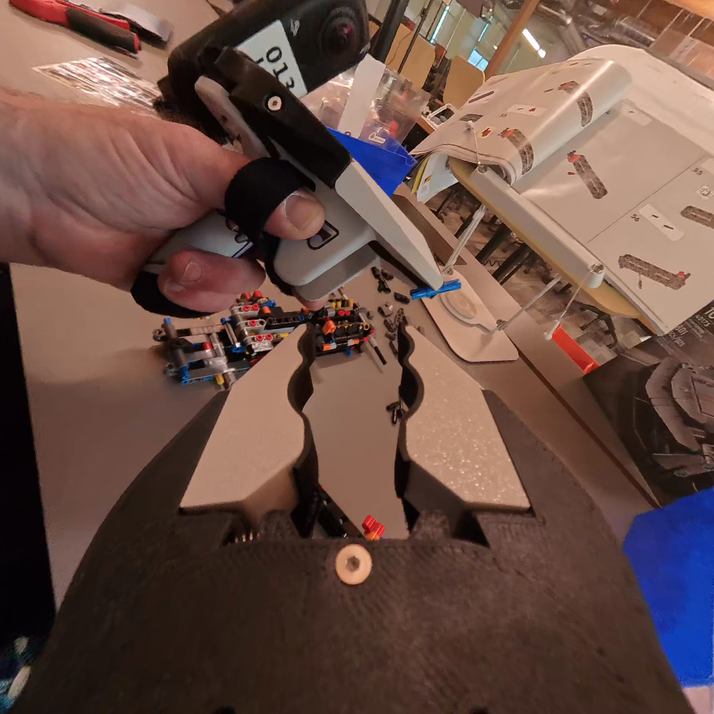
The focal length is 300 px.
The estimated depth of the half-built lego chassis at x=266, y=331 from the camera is 27.0 centimetres.
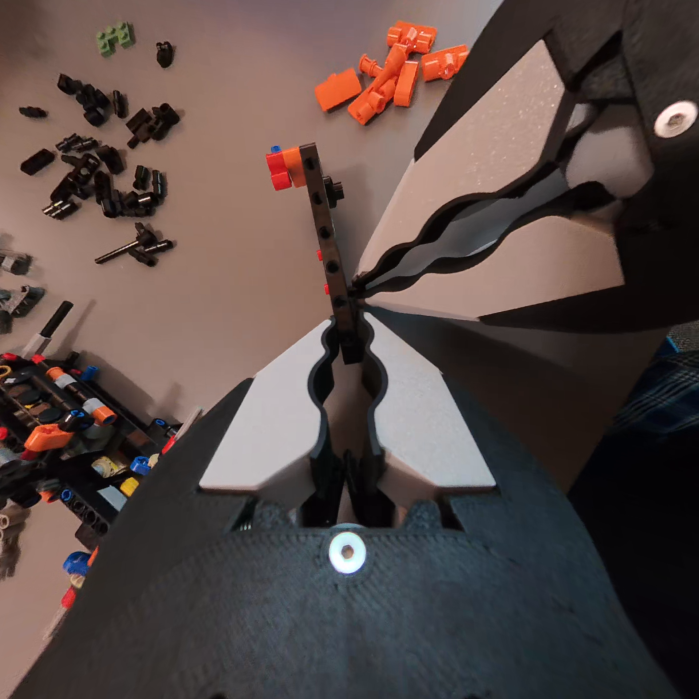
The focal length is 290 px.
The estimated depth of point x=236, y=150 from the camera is 17.8 centimetres.
